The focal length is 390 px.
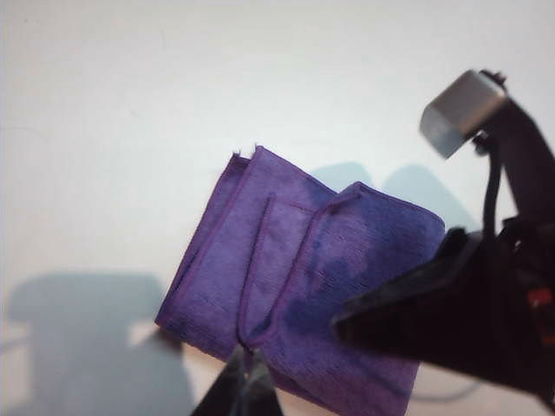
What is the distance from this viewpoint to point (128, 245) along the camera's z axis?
26.1 cm

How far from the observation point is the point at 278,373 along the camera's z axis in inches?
9.67

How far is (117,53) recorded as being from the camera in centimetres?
30.8

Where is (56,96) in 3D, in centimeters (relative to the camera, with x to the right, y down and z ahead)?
(-15.5, -7.9, 28.3)

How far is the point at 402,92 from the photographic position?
377mm

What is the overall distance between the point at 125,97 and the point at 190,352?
18.9 centimetres

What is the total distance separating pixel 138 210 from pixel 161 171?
3.3 centimetres

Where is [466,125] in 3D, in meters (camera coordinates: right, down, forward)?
(0.082, -0.036, 0.172)

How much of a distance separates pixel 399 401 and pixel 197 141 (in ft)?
0.756

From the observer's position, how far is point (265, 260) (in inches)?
10.30

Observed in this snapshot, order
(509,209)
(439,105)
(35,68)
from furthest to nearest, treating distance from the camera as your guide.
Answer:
(509,209), (35,68), (439,105)

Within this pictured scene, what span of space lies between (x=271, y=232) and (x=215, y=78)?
0.464ft

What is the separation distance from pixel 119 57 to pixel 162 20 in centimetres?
5.2

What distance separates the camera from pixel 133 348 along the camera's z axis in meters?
0.241

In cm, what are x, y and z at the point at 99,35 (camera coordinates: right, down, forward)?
(-13.7, -13.3, 31.0)

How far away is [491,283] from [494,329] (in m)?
0.017

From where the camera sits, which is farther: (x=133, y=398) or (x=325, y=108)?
(x=325, y=108)

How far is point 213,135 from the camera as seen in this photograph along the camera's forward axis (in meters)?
0.306

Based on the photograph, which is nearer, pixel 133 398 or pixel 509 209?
pixel 133 398

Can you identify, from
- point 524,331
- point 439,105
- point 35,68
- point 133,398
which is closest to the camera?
point 524,331

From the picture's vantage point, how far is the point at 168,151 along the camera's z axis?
0.958 ft

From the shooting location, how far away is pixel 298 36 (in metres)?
0.365

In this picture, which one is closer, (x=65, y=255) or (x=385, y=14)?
(x=65, y=255)
